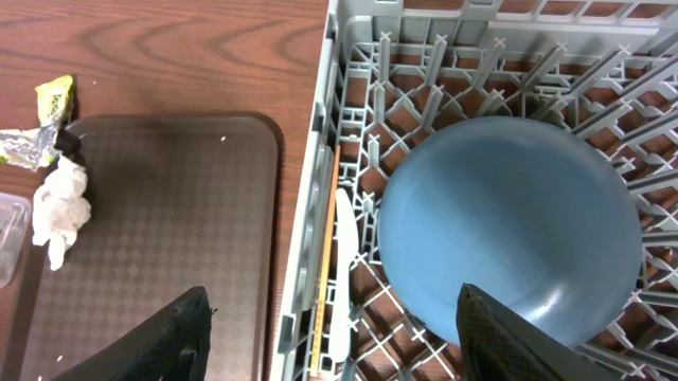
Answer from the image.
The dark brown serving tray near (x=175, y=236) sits 36.0 cm from the gripper's fingertips.
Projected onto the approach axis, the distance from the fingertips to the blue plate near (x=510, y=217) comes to 13.7 cm.
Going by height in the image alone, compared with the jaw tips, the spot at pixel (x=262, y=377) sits lower.
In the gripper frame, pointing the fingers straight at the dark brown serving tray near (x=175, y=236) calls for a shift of 18.9 cm to the left and 14.6 cm down.
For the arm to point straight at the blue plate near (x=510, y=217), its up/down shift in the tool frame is 4.6 cm down.
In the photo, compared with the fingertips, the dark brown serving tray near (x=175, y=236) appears higher.
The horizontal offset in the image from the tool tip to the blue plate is 12.0 cm to the right.
